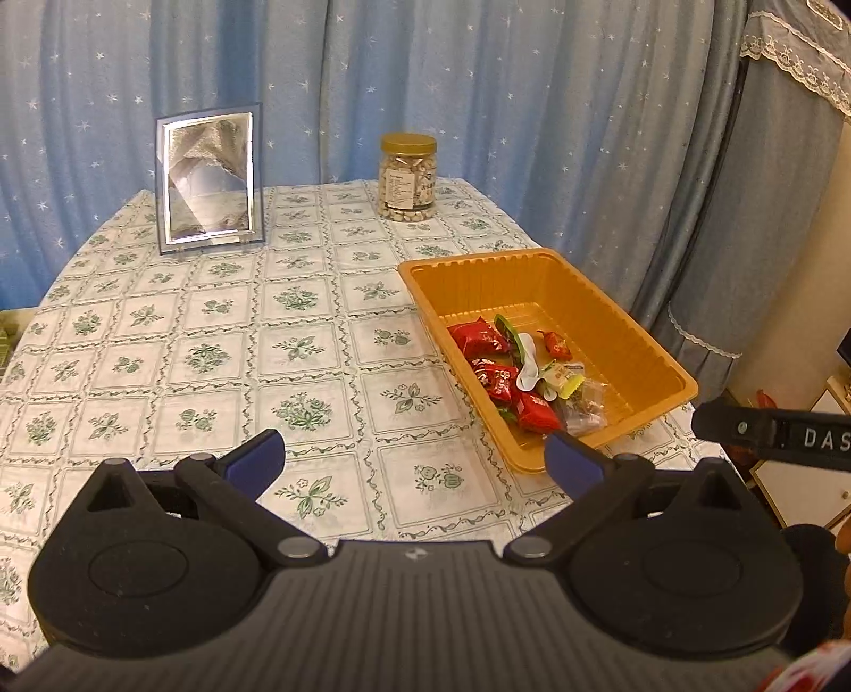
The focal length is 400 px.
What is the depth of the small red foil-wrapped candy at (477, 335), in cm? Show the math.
Real size: about 3.4 cm
Edge pixels: (473, 322), (483, 354)
Size in pixels = sqrt((483 - 473)^2 + (354 - 322)^2) = 34 px
Depth = focal length * real size / size in pixels = 400 * 3.4 / 34 = 40.0 cm
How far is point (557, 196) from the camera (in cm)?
98.6
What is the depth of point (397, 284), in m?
0.51
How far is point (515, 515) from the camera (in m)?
0.28
